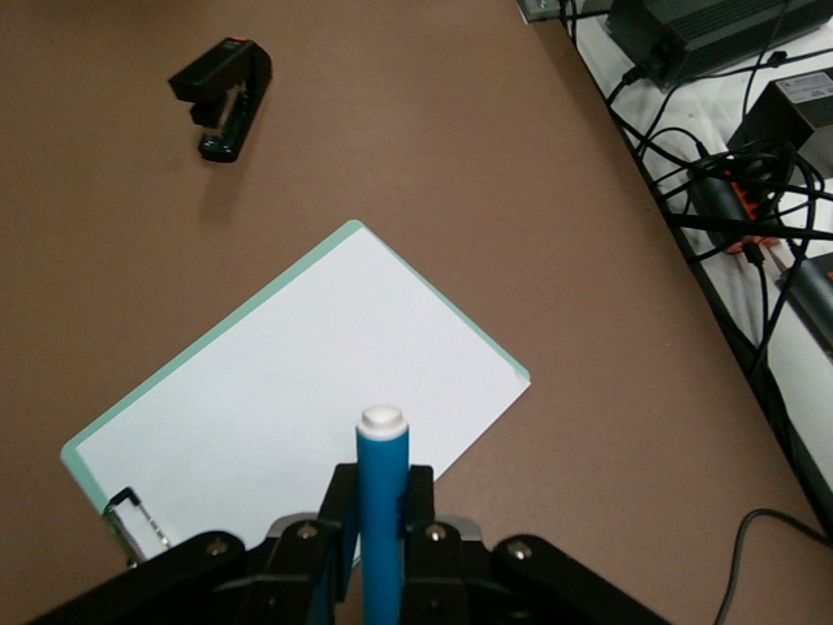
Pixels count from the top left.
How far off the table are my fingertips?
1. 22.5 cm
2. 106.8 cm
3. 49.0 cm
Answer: 1
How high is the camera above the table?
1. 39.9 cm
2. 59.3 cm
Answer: 1
